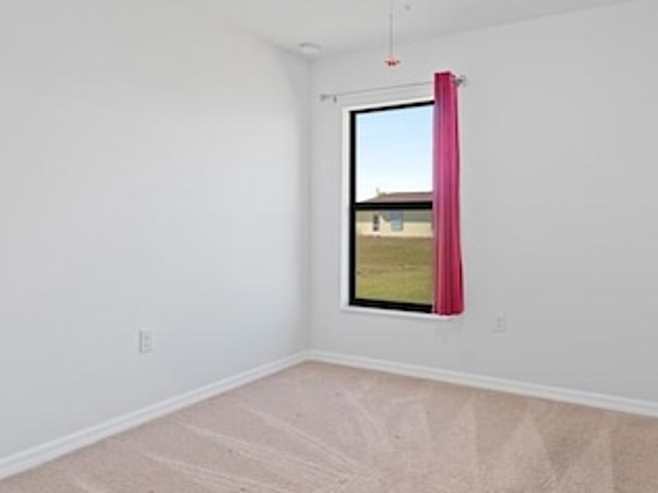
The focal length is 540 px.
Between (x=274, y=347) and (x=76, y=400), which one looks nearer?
(x=76, y=400)

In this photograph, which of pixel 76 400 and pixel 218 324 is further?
pixel 218 324

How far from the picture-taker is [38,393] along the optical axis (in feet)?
8.95

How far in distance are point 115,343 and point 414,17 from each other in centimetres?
263

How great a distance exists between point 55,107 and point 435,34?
7.93 feet

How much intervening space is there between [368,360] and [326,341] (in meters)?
0.39

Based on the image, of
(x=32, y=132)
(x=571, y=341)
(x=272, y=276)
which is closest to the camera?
(x=32, y=132)

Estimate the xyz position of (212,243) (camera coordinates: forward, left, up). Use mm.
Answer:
(3592, 735, 30)

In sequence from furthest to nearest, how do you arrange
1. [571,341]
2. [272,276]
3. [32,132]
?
[272,276] > [571,341] > [32,132]

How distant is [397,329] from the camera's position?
4.02 metres

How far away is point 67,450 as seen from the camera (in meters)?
2.82

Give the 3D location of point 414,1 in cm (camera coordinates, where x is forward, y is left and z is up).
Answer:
(313, -52, 146)

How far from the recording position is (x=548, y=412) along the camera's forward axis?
3.14 metres

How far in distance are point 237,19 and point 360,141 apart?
1.35 metres

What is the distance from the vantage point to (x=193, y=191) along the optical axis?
11.3 feet

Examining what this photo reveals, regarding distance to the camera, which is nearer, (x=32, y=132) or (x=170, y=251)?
(x=32, y=132)

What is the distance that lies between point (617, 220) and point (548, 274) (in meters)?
0.53

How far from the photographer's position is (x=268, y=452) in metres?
2.74

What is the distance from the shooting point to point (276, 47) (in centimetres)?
404

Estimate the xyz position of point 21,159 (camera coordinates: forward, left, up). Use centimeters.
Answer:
(262, 140, 41)

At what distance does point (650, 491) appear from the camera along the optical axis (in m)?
2.20

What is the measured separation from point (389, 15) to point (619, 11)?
1.38 metres

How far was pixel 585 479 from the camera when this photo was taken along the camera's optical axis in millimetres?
2332
